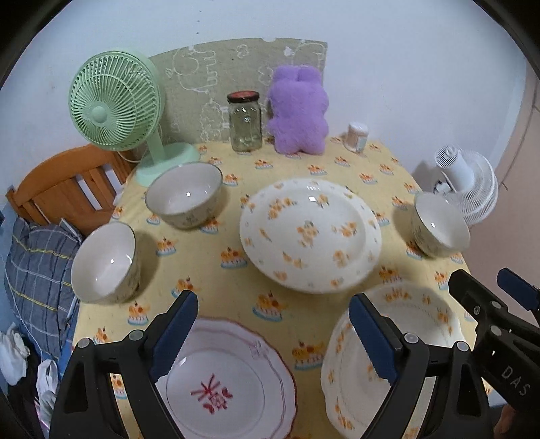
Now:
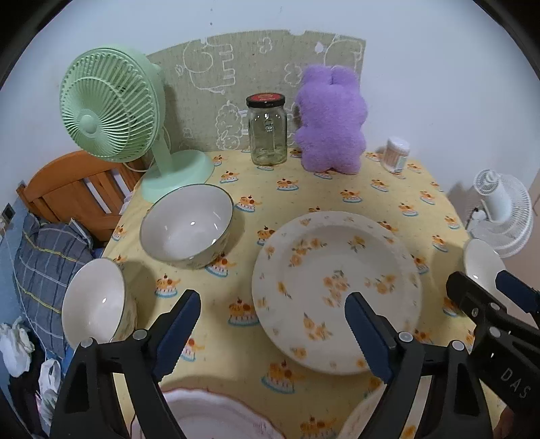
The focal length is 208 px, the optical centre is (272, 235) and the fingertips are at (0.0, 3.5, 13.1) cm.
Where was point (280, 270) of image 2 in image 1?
[261, 220]
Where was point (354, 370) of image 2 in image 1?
[330, 289]
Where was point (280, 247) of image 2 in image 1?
[260, 204]
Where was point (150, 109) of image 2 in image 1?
[153, 102]
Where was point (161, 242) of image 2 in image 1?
[163, 206]
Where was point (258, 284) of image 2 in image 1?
[244, 229]
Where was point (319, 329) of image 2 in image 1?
[297, 263]
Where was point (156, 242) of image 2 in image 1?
[158, 208]
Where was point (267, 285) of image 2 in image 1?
[251, 230]
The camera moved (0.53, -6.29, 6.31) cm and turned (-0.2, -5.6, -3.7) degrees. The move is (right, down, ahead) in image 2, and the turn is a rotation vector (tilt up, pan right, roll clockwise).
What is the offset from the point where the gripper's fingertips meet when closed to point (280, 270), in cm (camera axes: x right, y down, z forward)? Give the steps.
In image 1: (261, 220)
Lens distortion: small
With the camera's turn undone = (261, 220) rotated by (0.2, 5.6, 3.7) degrees = (282, 219)
Parallax in y = 219 − 270 = -51 px
Pixels from centre = 219 − 235 = -16 px
Depth = (focal length × move down − pixels from centre × move ahead) / parallax = (208 × (-6.29) − (-16) × 6.31) / (-51) = (-1308.32 − (-100.96)) / (-51) = -1207.36 / (-51) = 23.7 cm
Right of the camera = (x − centre x) × depth / focal length = (280 − 272) × 23.7 / 208 = 0.9 cm
Down from the camera = (y − centre y) × depth / focal length = (270 − 235) × 23.7 / 208 = 4.0 cm
From the fingertips = (right, down, depth) − fingertips = (0.9, 4.0, 23.7) − (0.0, 3.5, 13.1) = (0.9, 0.5, 10.6) cm
Would the fingertips close on that exact spot? no
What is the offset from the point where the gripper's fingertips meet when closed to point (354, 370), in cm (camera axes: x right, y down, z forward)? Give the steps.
In image 1: (330, 289)
Lens distortion: too large to triangulate
Depth ≈ 15.7 cm
Right of the camera ≈ 7.9 cm
Down from the camera ≈ 12.9 cm
From the fingertips = (right, down, depth) − fingertips = (7.9, 12.9, 15.7) − (0.0, 3.5, 13.1) = (7.9, 9.4, 2.6) cm
Would the fingertips close on that exact spot? no
